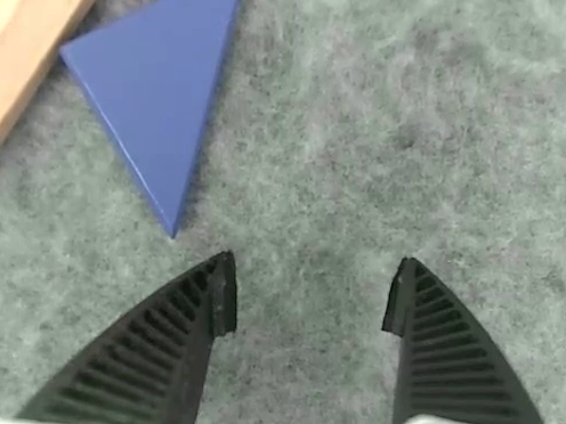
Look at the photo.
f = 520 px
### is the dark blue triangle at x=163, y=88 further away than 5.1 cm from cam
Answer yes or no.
Yes.

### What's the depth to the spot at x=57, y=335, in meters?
~0.120 m.

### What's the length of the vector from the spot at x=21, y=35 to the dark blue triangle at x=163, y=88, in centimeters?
~3.1 cm.

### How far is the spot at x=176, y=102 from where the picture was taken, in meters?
~0.113 m.

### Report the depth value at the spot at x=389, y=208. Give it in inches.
~5.5 in.

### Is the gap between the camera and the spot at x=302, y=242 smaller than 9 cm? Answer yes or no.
No.

